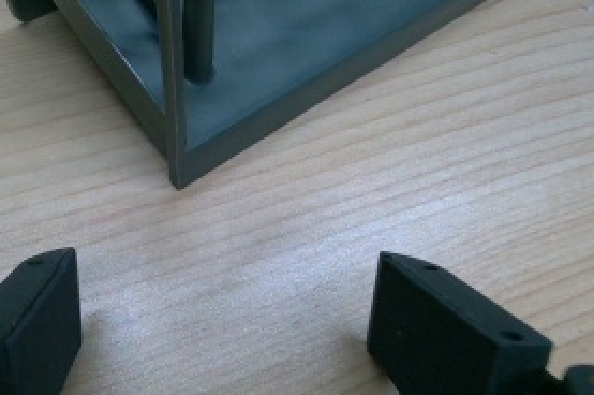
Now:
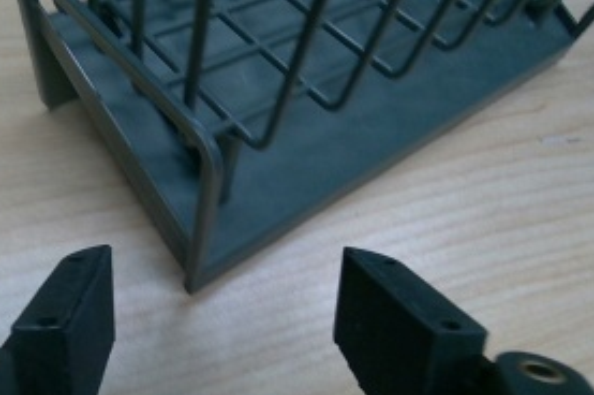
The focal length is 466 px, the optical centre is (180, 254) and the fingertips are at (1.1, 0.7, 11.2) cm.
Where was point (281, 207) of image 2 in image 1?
[276, 85]
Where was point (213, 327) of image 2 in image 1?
[205, 223]
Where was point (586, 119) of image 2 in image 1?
out of view
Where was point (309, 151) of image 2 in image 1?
[306, 24]
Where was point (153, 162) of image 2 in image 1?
[124, 39]
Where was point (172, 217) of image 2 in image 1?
[149, 99]
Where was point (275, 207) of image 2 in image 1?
[268, 85]
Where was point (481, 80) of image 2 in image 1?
out of view
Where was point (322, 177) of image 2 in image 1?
[322, 50]
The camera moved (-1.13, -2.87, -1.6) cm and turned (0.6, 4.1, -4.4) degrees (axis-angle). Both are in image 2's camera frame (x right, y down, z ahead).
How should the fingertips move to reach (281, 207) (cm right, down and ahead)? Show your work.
Match in image 1: (276, 85)
Lens distortion: small
With the camera's turn undone = (276, 85) rotated by (-0.6, -4.1, 4.4) degrees = (254, 99)
Disparity in y = 99 - 207 = -108 px
Pixels from centre = 99 - 254 = -155 px
Depth = (focal length * move down - pixels from centre * move ahead) / disparity = (466 * (-2.87) - (-155) * (-1.6)) / (-108) = (-1337.42 - 248) / (-108) = -1585.42 / (-108) = 14.7 cm
Right of the camera = (x - centre x) * depth / focal length = (281 - 180) * 14.7 / 466 = 3.2 cm
Down from the camera = (y - centre y) * depth / focal length = (207 - 254) * 14.7 / 466 = -1.5 cm
From the fingertips = (right, down, depth) - fingertips = (3.2, -1.5, 14.7) - (1.1, 0.7, 11.2) = (2.1, -2.2, 3.5) cm
Between the fingers? no
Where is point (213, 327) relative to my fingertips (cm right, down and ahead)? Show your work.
Match in image 1: (205, 223)
Lens distortion: small
With the camera's turn undone = (205, 223) rotated by (-0.6, -4.1, 4.4) degrees = (174, 229)
Disparity in y = 229 - 327 = -98 px
Pixels from centre = 229 - 254 = -25 px
Depth = (focal length * move down - pixels from centre * move ahead) / disparity = (466 * (-2.87) - (-25) * (-1.6)) / (-98) = (-1337.42 - 40) / (-98) = -1377.42 / (-98) = 14.1 cm
Right of the camera = (x - centre x) * depth / focal length = (213 - 180) * 14.1 / 466 = 1.0 cm
Down from the camera = (y - centre y) * depth / focal length = (327 - 254) * 14.1 / 466 = 2.2 cm
From the fingertips = (right, down, depth) - fingertips = (1.0, 2.2, 14.1) - (1.1, 0.7, 11.2) = (-0.1, 1.5, 2.9) cm
Between the fingers? no
